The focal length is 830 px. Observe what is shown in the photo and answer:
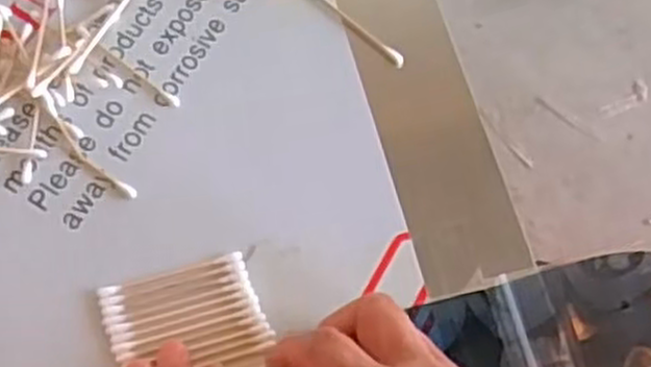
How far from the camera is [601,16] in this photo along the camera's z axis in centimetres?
101.5

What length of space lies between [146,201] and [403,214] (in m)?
0.130

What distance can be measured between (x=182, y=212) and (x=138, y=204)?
0.023m

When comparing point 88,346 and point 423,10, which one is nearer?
point 88,346

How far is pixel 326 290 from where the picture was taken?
410mm

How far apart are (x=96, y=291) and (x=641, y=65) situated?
30.98 inches

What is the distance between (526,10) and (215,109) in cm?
66.6

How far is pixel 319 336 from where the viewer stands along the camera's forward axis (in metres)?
0.360

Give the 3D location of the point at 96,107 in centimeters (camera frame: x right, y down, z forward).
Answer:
(-12.1, -4.0, 43.2)

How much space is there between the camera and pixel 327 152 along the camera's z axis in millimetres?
438

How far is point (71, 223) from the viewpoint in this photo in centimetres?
41.2

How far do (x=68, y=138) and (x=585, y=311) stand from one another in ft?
0.886

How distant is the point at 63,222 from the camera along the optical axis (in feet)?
1.349

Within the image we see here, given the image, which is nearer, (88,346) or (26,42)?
(88,346)

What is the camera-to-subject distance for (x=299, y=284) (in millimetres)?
410

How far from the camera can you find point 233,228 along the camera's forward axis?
1.366 ft

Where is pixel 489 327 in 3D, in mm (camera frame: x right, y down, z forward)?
(78, 69, 408)

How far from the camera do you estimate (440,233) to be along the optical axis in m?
0.424

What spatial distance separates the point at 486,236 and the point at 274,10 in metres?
0.168

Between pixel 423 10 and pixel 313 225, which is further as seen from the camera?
pixel 423 10

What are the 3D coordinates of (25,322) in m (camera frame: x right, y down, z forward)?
(-0.143, 0.067, 0.395)
